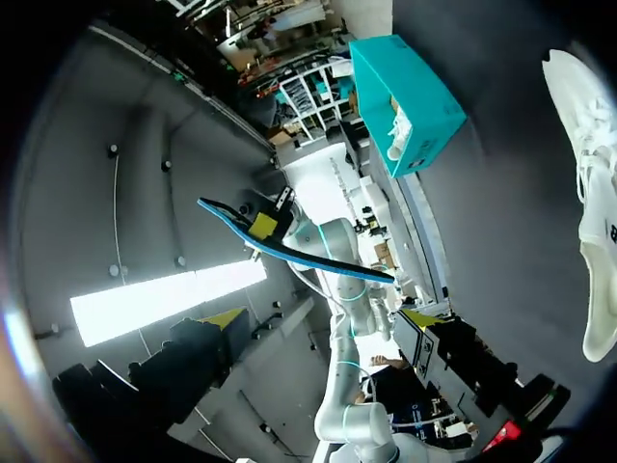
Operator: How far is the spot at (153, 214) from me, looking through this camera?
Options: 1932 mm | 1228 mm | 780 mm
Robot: 1932 mm
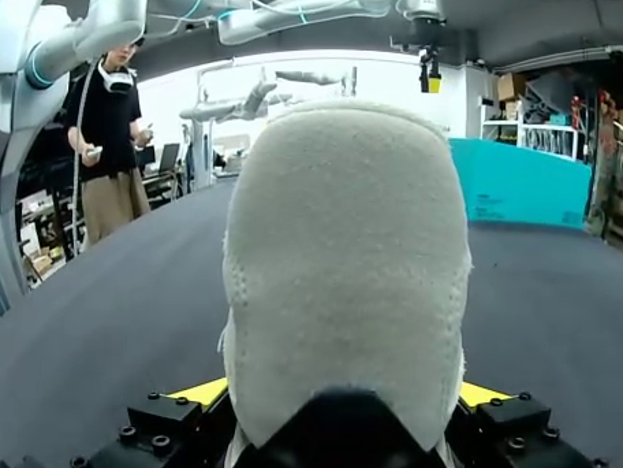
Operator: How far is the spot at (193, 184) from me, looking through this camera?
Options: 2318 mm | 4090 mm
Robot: 2318 mm
